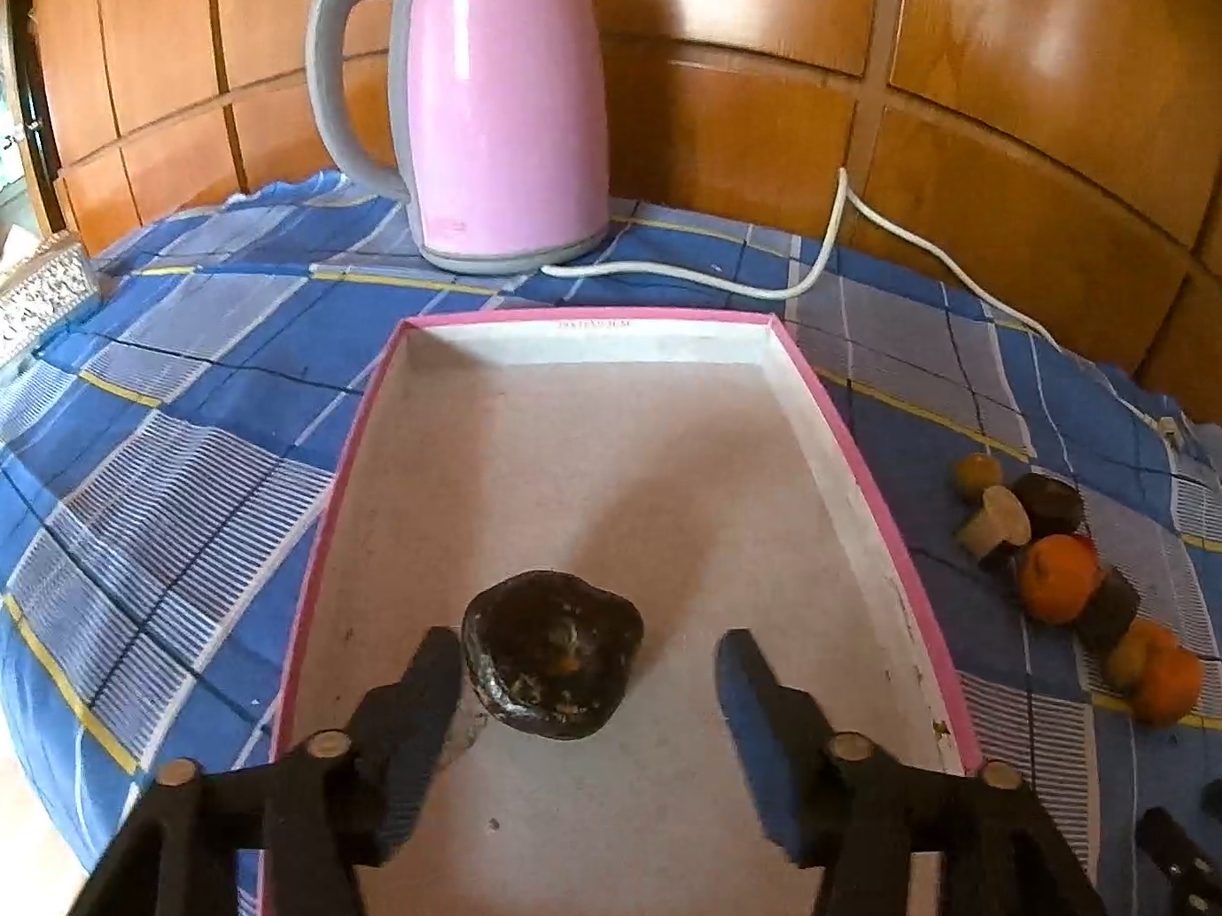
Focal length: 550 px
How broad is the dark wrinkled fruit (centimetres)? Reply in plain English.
The true width of the dark wrinkled fruit is 4.7 centimeters.
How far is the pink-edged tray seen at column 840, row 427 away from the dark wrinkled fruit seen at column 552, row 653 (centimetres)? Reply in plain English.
The dark wrinkled fruit lies at a distance from the pink-edged tray of about 14.3 centimeters.
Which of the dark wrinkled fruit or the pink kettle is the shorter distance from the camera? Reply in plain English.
Of the pink kettle and the dark wrinkled fruit, the one nearer the lens is the dark wrinkled fruit.
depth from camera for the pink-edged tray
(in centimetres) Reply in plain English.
The camera sees the pink-edged tray at a depth of 19.8 centimeters.
